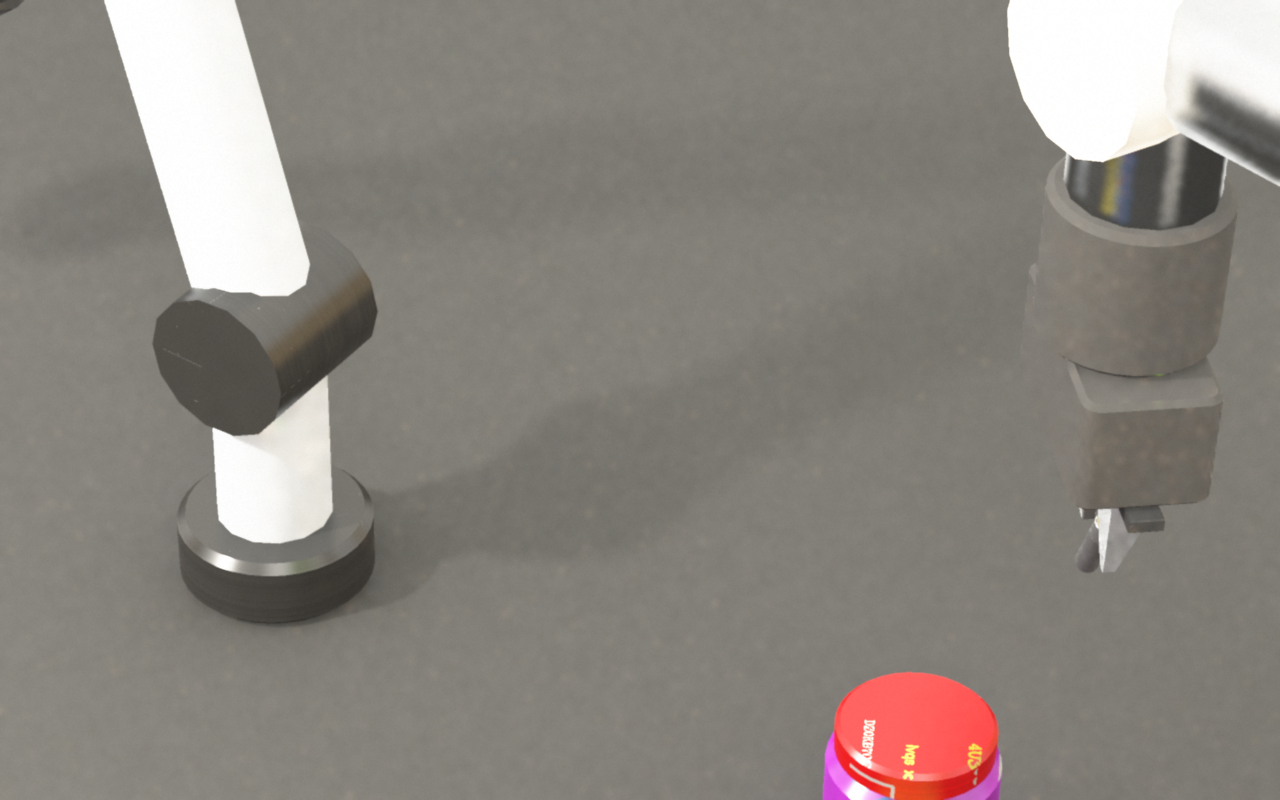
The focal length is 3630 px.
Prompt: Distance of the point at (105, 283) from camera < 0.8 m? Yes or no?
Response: no

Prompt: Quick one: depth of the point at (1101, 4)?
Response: approx. 1.32 m

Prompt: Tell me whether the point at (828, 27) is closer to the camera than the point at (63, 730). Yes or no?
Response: no

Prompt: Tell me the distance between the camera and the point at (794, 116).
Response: approx. 2.02 m

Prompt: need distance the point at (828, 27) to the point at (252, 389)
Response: approx. 0.63 m

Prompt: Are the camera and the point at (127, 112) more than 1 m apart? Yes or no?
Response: yes

